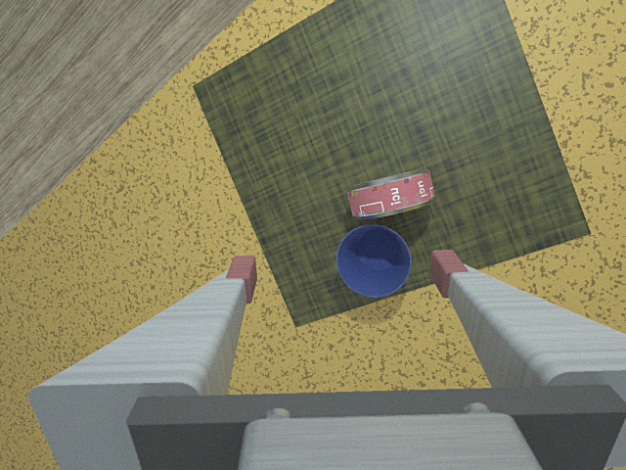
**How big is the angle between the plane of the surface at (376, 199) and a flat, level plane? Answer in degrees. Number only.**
14

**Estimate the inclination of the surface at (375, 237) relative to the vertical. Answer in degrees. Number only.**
90

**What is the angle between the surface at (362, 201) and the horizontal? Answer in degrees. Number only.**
36

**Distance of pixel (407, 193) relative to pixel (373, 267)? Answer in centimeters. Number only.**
13

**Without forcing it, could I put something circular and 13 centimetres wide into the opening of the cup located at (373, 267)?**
Nope

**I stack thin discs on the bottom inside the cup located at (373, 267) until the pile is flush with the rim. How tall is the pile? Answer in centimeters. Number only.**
6

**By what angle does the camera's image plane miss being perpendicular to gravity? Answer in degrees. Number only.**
18

